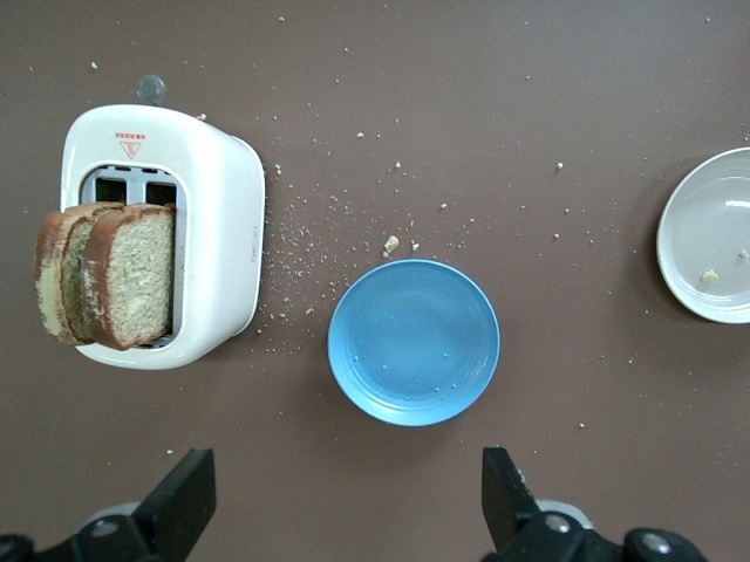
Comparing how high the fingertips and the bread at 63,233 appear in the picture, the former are lower.
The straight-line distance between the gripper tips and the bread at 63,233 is 26.5 cm.
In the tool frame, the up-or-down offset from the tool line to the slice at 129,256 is 6.9 cm up.
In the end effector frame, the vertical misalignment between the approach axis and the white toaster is 15.1 cm up.
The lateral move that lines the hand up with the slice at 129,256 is 17.0 cm to the left.
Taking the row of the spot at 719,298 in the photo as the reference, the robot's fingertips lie below it.
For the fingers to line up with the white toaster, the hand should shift 18.9 cm to the left.
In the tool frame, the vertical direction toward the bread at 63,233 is up.
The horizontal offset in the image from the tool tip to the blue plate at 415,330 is 5.3 cm to the right.
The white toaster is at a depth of 36.0 cm.
